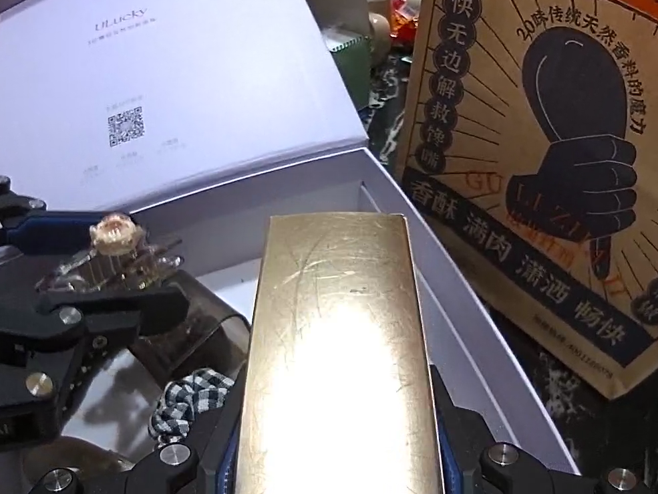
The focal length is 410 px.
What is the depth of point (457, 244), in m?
0.190
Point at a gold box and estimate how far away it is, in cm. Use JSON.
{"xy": [339, 456], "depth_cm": 8.1}
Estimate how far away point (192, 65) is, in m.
0.185
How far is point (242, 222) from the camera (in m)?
0.193
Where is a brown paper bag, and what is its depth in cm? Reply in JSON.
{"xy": [646, 46], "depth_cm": 8.1}
